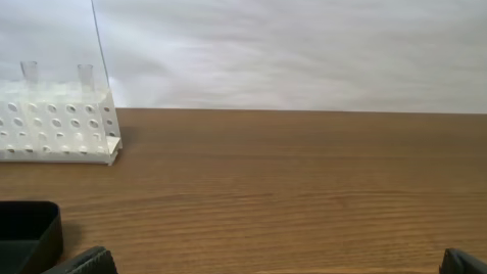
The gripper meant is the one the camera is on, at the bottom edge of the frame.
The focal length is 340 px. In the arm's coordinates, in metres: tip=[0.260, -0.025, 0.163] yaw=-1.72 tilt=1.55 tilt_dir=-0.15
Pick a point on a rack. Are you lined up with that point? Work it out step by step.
Rack: at (35, 130)
Going straight down, the gripper lands: below the picture
Offset right in the picture: about -0.304 m
Offset up in the picture: about 0.309 m
Picture right, in the arm's axes = (cos(yaw), sin(yaw)) = (cos(-1.72), sin(-1.72)) = (-0.149, -0.989)
Picture up, in the arm's axes = (-sin(yaw), cos(yaw)) = (0.989, -0.149)
Move = offset right * picture right + offset up * picture up = -0.304 * (-0.149, -0.989) + 0.309 * (0.989, -0.149) = (0.351, 0.255) m
Target = tip + move = (0.260, -0.025) + (0.351, 0.255) = (0.611, 0.230) m
Length of the move = sqrt(0.351^2 + 0.255^2) = 0.434 m
Lined up (within 0.02 m)? 0.434 >= 0.02, so no
